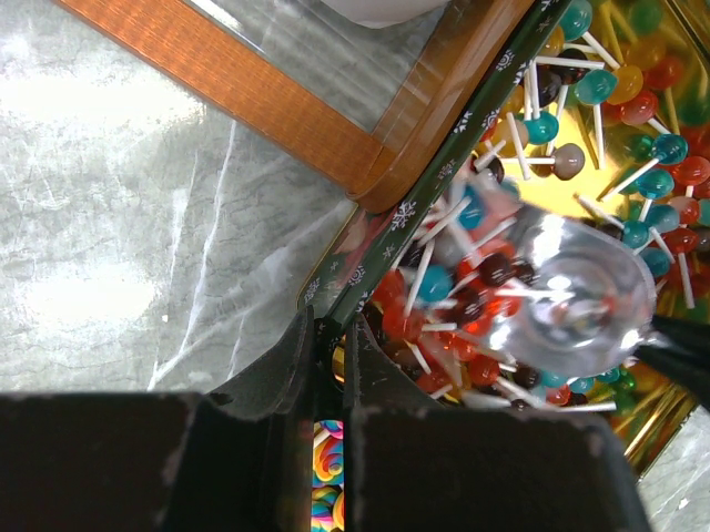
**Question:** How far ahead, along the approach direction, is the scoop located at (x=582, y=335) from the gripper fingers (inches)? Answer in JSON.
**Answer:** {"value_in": 0.4}

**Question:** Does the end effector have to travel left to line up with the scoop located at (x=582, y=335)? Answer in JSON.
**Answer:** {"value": false}

